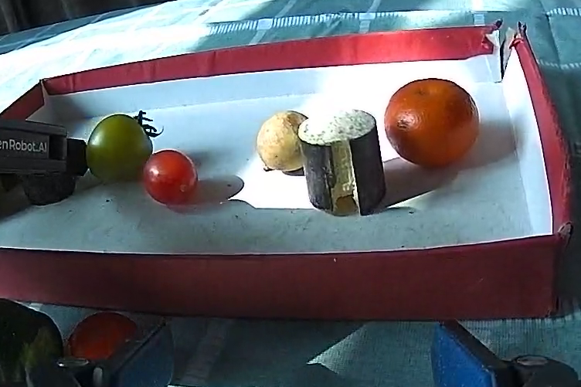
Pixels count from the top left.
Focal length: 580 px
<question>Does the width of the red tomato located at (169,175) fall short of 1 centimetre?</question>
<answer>No</answer>
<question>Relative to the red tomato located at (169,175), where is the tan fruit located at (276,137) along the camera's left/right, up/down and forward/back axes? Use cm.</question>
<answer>5.0 centimetres right / 1.8 centimetres up / 0.3 centimetres forward</answer>
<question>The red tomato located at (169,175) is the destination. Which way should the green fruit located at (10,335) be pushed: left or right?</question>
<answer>Right</answer>
